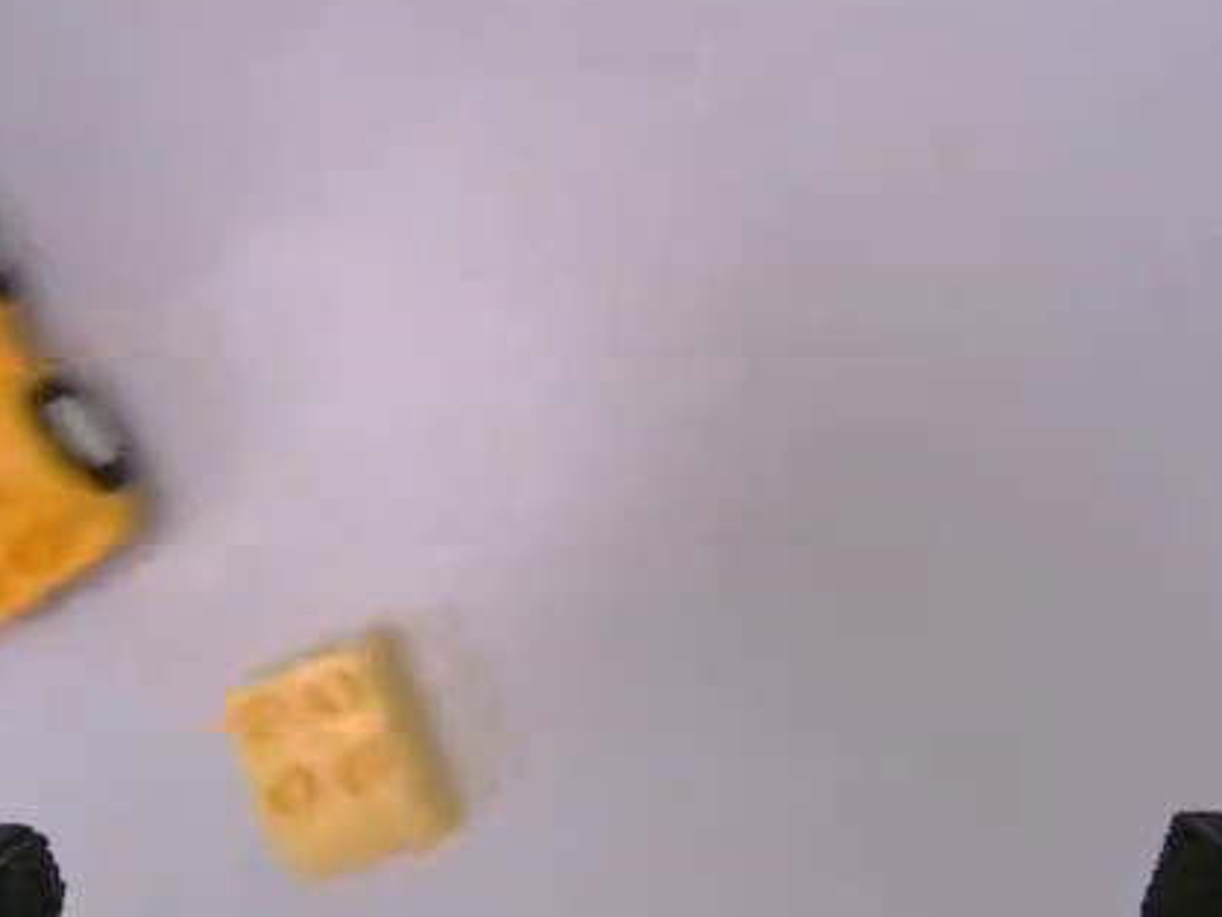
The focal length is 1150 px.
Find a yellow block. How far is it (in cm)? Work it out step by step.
Position in the image: (329, 730)
Endpoints: (304, 661), (377, 859)
Apparent span = √((377 − 304)² + (859 − 661)²) = 211 px
Actual span ≈ 4.5 cm
Distance from the camera = focal length × actual span / apparent span = 1150 × 4.5 / 211 = 24.5 cm
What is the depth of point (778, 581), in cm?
24.4
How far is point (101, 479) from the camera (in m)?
0.238
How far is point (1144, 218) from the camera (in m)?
0.236
